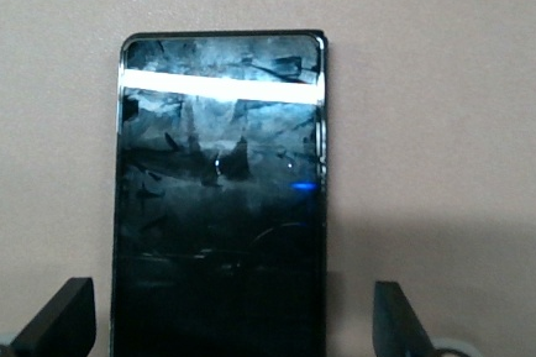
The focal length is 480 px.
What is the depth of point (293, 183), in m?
0.156
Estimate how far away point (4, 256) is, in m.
0.179
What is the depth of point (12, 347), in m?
0.114
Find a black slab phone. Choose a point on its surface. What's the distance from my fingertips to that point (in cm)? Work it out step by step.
Where the fingertips would meet: pixel (238, 293), depth ~ 16.4 cm
Black slab phone: pixel (219, 309), depth ~ 15.5 cm
Ahead = object depth - fingertip depth = 15.5 - 16.4 = -0.9 cm
Right of the fingertips ~ -0.6 cm
Down from the fingertips ~ 0.2 cm
Total distance = sqrt(ahead**2 + right**2 + down**2) = sqrt((-0.9)**2 + (-0.6)**2 + 0.2**2) = 1.1 cm
